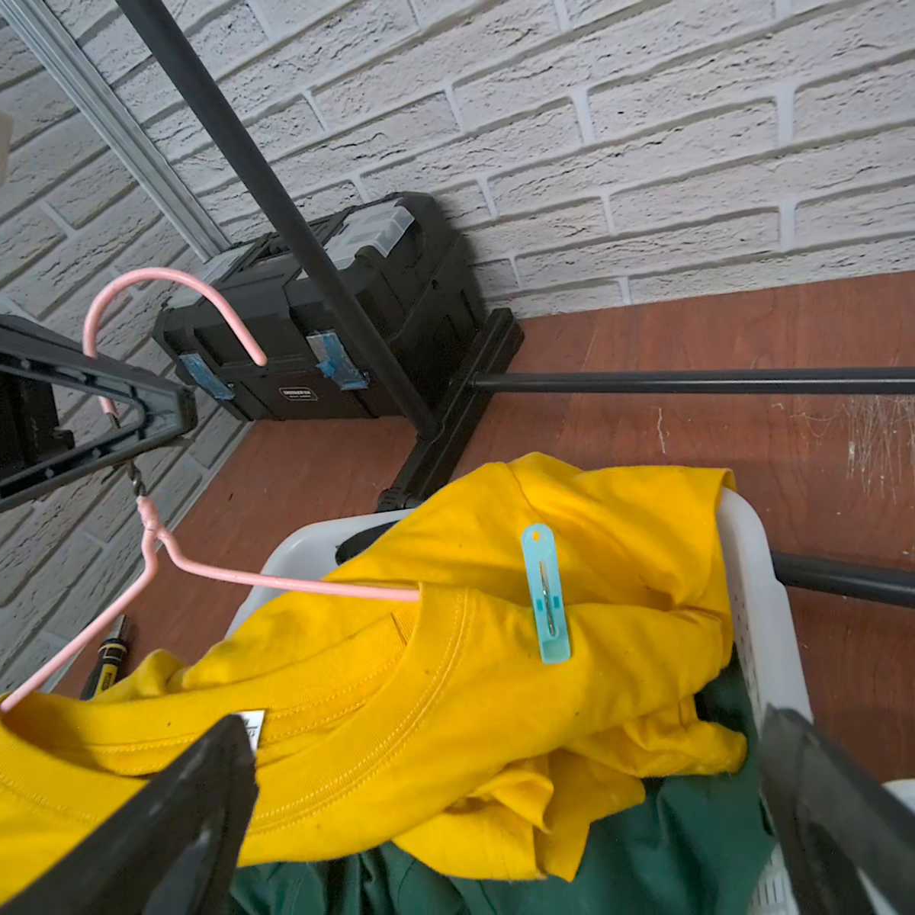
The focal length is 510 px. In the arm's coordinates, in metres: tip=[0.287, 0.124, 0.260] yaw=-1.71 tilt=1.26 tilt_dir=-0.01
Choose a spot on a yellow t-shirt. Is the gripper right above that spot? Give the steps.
Yellow t-shirt: at (457, 748)
Where the gripper would land: (672, 884)
Gap right in the picture ≈ -0.070 m
Gap up in the picture ≈ 0.036 m
Picture right, in the arm's axes = (cos(yaw), sin(yaw)) = (cos(-1.71), sin(-1.71)) = (-0.139, -0.990)
Picture up, in the arm's axes = (-sin(yaw), cos(yaw)) = (0.990, -0.139)
Move = gap right × picture right + gap up × picture up = -0.070 × (-0.139, -0.990) + 0.036 × (0.990, -0.139) = (0.045, 0.064) m
Target = tip + move = (0.287, 0.124) + (0.045, 0.064) = (0.332, 0.188) m
Distance to move = √(0.045² + 0.064²) = 0.078 m
Lined up (within 0.02 m)? 0.078 ≥ 0.02, so no
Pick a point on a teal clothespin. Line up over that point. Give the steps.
Teal clothespin: at (539, 544)
Where the gripper would land: (672, 884)
Gap right in the picture ≈ -0.025 m
Gap up in the picture ≈ 0.109 m
Picture right, in the arm's axes = (cos(yaw), sin(yaw)) = (cos(-1.71), sin(-1.71)) = (-0.139, -0.990)
Picture up, in the arm's axes = (-sin(yaw), cos(yaw)) = (0.990, -0.139)
Move = gap right × picture right + gap up × picture up = -0.025 × (-0.139, -0.990) + 0.109 × (0.990, -0.139) = (0.111, 0.010) m
Target = tip + move = (0.287, 0.124) + (0.111, 0.010) = (0.398, 0.134) m
Distance to move = √(0.111² + 0.010²) = 0.111 m
Lined up before the move (within 0.02 m)? 0.111 ≥ 0.02, so no
